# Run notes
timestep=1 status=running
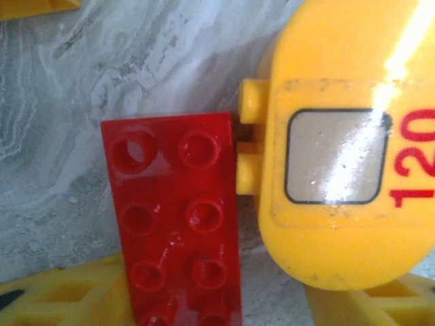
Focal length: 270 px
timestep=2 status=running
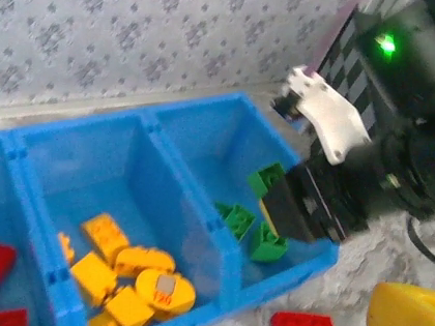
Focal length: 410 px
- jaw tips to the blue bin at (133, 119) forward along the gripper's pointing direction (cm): 37.2
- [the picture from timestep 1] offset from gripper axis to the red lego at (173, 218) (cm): 1.3 left, 3.0 up
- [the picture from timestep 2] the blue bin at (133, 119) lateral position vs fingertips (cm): 3.5 left
